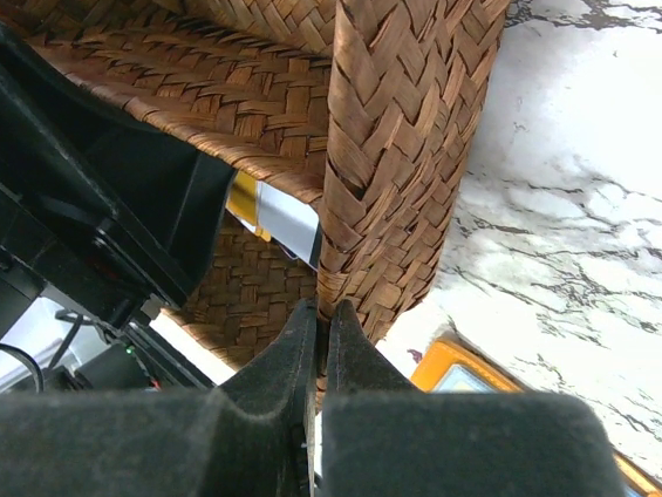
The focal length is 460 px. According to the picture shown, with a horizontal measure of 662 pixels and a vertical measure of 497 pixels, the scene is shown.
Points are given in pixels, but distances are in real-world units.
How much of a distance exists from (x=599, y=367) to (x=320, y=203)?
132 mm

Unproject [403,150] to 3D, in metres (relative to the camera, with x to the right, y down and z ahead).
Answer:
(0.017, -0.023, 0.109)

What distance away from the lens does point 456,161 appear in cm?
14.1

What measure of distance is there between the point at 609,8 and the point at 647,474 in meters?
0.172

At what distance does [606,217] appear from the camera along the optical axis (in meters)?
0.140

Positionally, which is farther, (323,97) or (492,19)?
(323,97)

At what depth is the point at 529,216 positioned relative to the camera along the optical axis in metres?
0.156

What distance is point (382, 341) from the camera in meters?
0.242

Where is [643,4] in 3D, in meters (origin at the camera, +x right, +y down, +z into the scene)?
(0.078, -0.061, 0.110)

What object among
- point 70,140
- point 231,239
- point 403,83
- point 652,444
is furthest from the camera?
point 231,239

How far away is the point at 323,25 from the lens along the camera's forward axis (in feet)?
0.547

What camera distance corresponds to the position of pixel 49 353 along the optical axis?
475mm

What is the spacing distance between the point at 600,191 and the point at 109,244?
0.150 m

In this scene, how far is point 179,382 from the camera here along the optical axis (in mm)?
473

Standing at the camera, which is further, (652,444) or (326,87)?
(652,444)

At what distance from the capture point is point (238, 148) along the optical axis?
120 millimetres

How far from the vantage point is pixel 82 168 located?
12.1 centimetres

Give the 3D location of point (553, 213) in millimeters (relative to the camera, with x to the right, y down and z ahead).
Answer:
(75, -12, 150)

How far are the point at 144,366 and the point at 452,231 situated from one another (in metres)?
0.435

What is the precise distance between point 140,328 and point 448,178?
16.92 inches

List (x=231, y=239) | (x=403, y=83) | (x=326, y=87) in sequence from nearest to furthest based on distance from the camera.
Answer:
(x=403, y=83) → (x=326, y=87) → (x=231, y=239)

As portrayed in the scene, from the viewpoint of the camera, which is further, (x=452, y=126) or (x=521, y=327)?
(x=521, y=327)

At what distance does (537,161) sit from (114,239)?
0.133m
